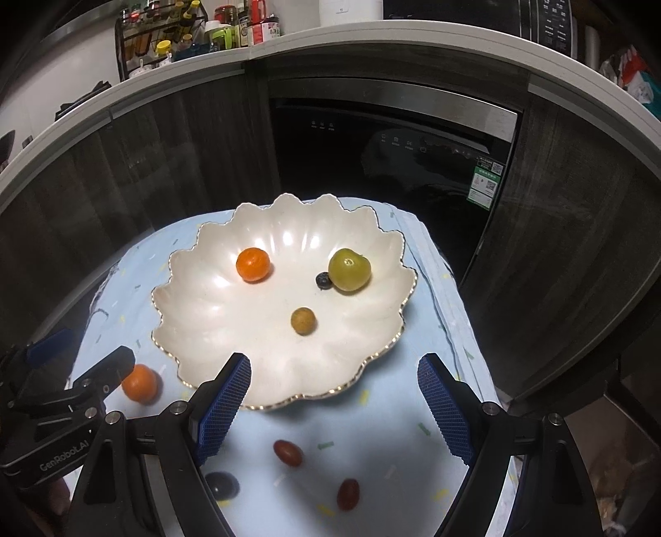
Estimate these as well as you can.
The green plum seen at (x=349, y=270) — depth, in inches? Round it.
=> 11in
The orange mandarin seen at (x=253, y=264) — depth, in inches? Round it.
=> 12in
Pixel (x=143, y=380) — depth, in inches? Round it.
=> 8in
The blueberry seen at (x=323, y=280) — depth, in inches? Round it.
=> 12in
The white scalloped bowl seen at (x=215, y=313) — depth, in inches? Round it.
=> 11in
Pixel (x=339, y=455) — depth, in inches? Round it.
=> 7in
